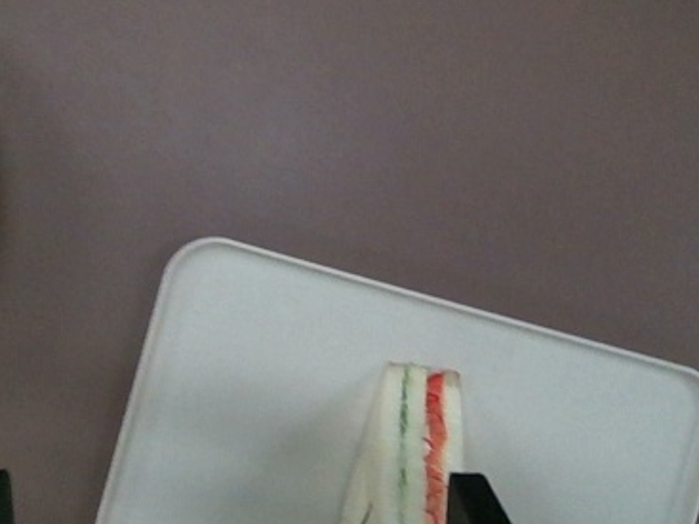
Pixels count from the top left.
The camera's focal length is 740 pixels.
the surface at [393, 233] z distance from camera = 19.2 inches
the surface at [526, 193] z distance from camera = 19.6 inches
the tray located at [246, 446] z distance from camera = 18.9 inches
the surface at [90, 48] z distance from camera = 18.3 inches
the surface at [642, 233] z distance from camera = 19.9 inches
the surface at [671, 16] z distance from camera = 19.8 inches
